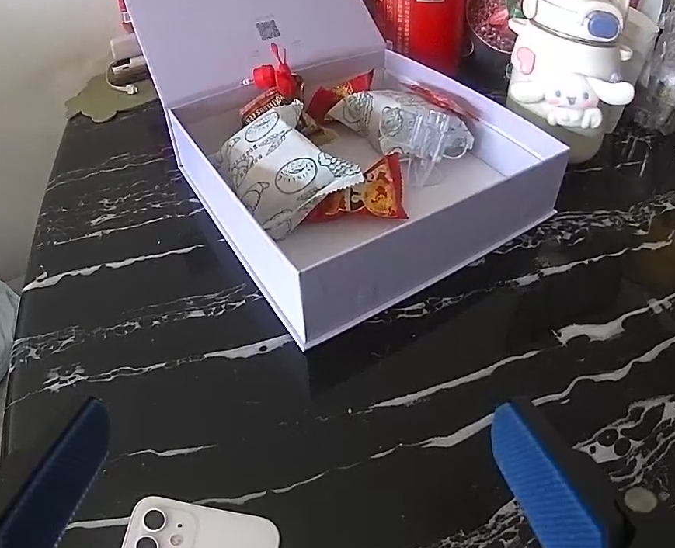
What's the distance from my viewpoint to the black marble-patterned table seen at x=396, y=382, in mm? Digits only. 250
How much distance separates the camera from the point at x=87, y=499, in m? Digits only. 0.198
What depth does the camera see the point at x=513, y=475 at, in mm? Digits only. 98
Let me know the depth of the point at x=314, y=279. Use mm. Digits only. 232
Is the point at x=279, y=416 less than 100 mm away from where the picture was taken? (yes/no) no
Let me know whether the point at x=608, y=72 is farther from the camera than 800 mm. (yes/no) no
